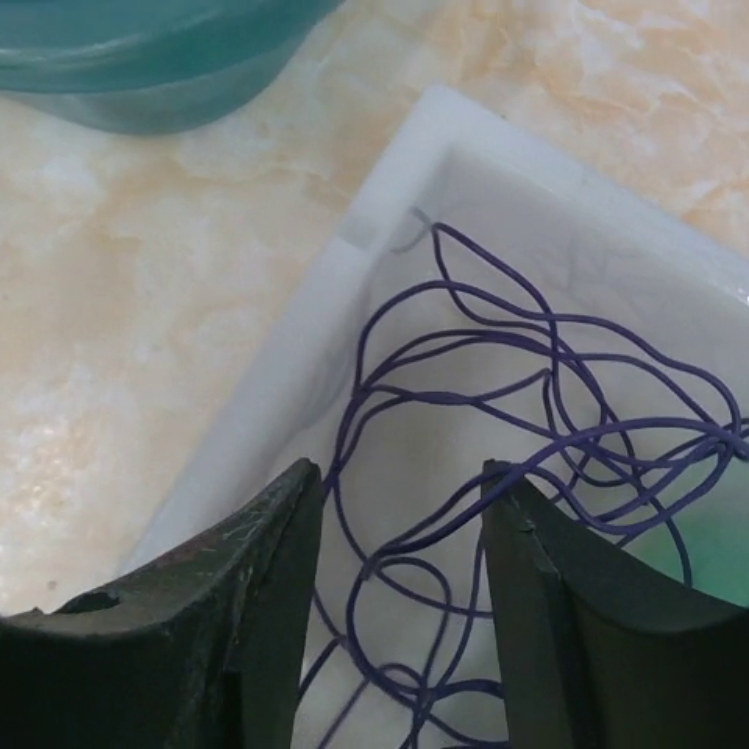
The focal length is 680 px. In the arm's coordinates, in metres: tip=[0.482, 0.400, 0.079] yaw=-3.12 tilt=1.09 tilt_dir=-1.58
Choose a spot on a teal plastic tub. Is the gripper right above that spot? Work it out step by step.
Teal plastic tub: at (133, 66)
Going straight down, the gripper lands at: (396, 485)
Error right in the image ≈ -0.054 m
Error up in the image ≈ 0.074 m
Image right, in the arm's axes = (cos(yaw), sin(yaw)) = (cos(-3.12), sin(-3.12)) = (-1.000, -0.022)
Image up, in the arm's axes = (-sin(yaw), cos(yaw)) = (0.022, -1.000)
Move = error right × image right + error up × image up = -0.054 × (-1.000, -0.022) + 0.074 × (0.022, -1.000) = (0.056, -0.073) m
New position = tip + move = (0.482, 0.400) + (0.056, -0.073) = (0.538, 0.327) m
Length of the move = √(0.056² + (-0.073)²) = 0.092 m
Lined up (within 0.02 m)? 0.092 ≥ 0.02, so no
